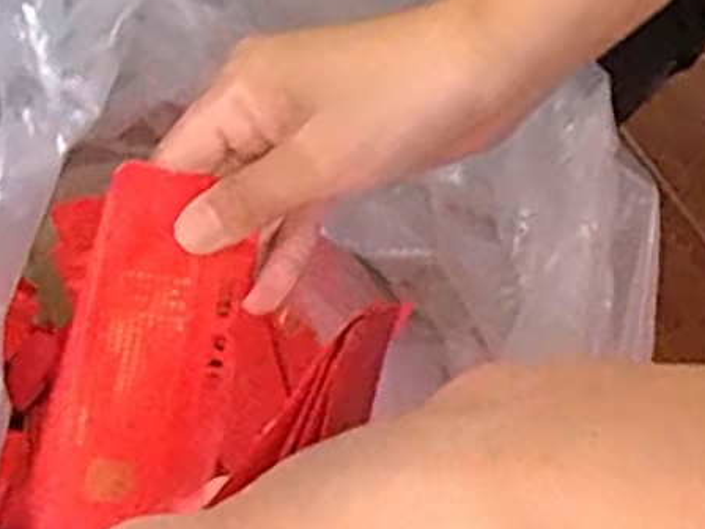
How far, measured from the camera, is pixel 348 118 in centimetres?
31.2

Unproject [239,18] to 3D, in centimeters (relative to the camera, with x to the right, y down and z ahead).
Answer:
(-4.3, -9.5, 40.1)

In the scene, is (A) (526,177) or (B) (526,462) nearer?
(B) (526,462)

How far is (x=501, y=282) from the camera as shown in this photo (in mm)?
434

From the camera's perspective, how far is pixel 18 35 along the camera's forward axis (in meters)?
0.33

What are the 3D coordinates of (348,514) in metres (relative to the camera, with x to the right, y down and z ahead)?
(-0.001, 0.052, 0.214)

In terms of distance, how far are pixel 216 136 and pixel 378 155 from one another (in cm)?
5.5

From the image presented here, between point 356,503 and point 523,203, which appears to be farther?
point 523,203

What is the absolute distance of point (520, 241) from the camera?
16.71 inches

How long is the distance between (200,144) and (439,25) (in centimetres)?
8.4

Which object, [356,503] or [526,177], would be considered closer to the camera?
[356,503]

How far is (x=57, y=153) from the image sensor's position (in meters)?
0.31

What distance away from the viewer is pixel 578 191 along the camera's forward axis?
0.40 metres

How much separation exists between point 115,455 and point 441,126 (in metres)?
0.15

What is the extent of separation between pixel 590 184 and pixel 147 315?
0.18 m

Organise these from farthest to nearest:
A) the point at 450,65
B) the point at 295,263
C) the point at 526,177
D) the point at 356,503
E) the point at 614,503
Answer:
1. the point at 526,177
2. the point at 295,263
3. the point at 450,65
4. the point at 356,503
5. the point at 614,503

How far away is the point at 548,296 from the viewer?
0.41 metres

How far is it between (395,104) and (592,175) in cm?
12.0

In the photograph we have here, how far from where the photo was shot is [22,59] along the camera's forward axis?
32.3 cm

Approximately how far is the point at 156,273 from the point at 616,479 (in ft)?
0.63

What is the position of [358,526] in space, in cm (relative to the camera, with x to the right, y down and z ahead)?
(0.1, 5.4, 21.3)

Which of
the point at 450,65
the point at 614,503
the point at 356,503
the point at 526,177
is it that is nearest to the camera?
the point at 614,503

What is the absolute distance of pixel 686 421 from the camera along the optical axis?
19.8cm
